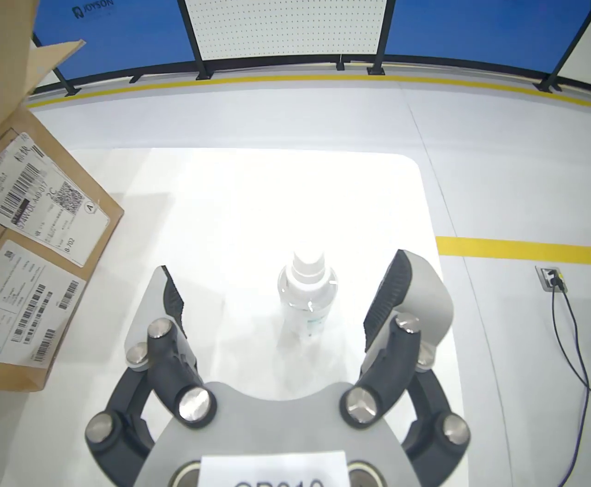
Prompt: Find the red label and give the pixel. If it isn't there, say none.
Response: none

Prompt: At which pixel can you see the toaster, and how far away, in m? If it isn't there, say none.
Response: none

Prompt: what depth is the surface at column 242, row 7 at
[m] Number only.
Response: 1.51

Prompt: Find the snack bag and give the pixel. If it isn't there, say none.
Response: none

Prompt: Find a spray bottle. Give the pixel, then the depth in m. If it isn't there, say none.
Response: column 304, row 300, 0.13 m

